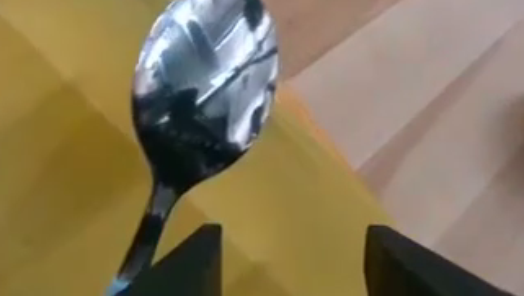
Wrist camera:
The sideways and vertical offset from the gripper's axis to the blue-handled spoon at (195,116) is 2.1 centimeters left and 2.6 centimeters up.
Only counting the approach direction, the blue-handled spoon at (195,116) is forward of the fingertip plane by 0.7 centimeters.
